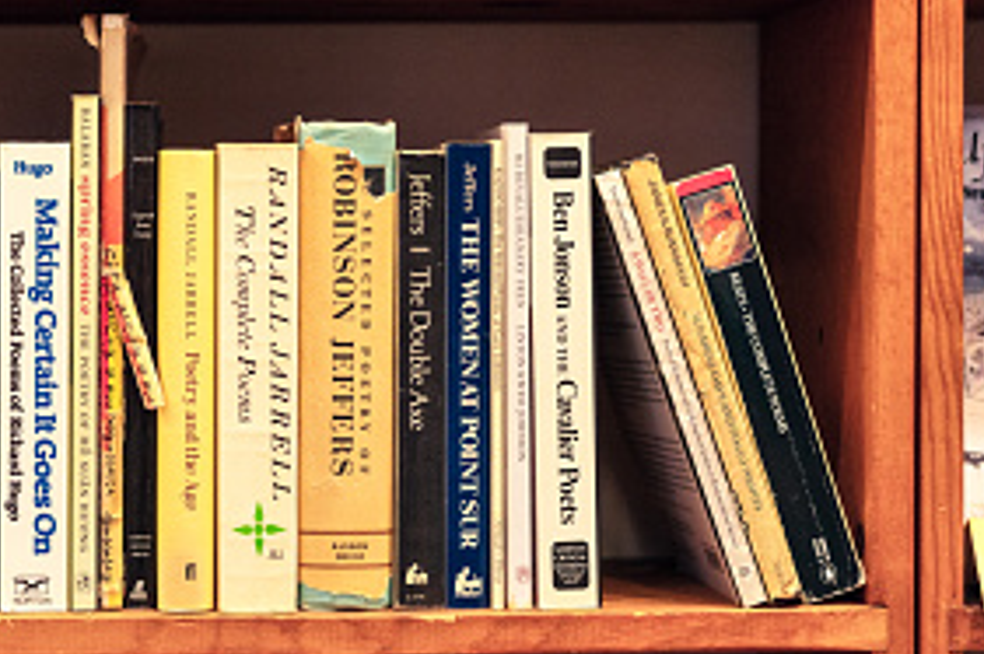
Find the distance between the black book spine seen at (148,313) and the camera.
A. 194.0 cm
B. 358.1 cm
C. 105.1 cm
C

Say the depth of the blue book spine seen at (467,372).
A. 227.1 cm
B. 105.5 cm
B

Depth of the white book spine seen at (565,372) from the viewer?
A. 215.5 cm
B. 51.7 cm
C. 105.5 cm
D. 25.3 cm
C

Estimate depth: the surface at (40,347).
A. 314.4 cm
B. 104.6 cm
C. 181.4 cm
D. 60.4 cm
B

Depth estimate for the yellow book spine seen at (187,382), please.
A. 50.5 cm
B. 24.4 cm
C. 104.7 cm
D. 216.9 cm
C

In this picture, how far from the camera is the surface at (870,634)?
A. 104.0 cm
B. 181.5 cm
A

Distance from the black book spine seen at (148,313) to the yellow book spine seen at (187,382)?
A. 3.6 cm
B. 1.5 cm
C. 2.3 cm
D. 5.6 cm
A

What's the distance from my viewpoint to the surface at (873,106)?
A. 104.4 cm
B. 431.0 cm
C. 875.9 cm
D. 212.1 cm
A

